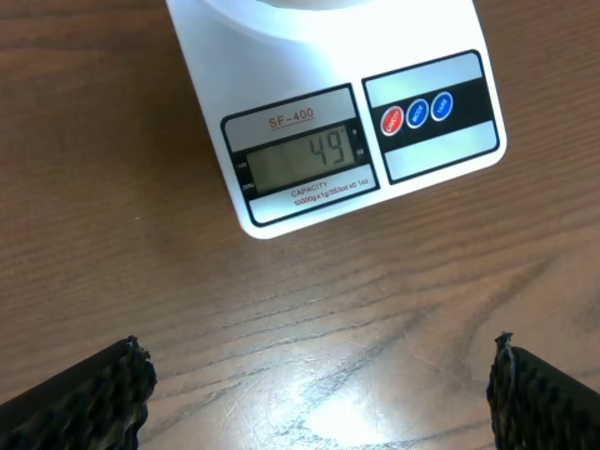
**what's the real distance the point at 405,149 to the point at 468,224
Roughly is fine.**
Somewhere around 61 millimetres.

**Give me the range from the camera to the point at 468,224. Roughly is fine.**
Close to 229 millimetres.

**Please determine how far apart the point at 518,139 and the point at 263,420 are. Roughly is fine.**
It's about 215 millimetres.

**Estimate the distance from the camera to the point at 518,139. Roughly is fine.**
234 millimetres, roughly.

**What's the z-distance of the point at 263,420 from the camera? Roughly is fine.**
The camera is 214 millimetres from the point at 263,420.

